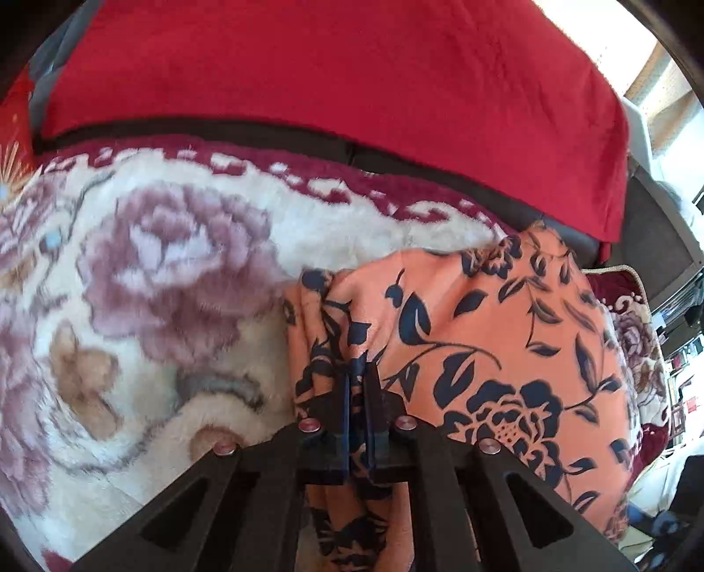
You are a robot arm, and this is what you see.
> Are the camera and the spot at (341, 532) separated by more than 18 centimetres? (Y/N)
N
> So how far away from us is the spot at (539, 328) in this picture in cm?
12.9 centimetres
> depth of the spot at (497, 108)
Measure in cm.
28.3 centimetres
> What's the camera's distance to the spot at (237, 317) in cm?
14.0 centimetres
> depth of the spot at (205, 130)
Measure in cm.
23.5 centimetres
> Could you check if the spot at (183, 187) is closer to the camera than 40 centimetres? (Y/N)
Y
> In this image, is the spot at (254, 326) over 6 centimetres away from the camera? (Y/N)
Y
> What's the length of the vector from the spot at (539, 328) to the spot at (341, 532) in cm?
14.8 centimetres
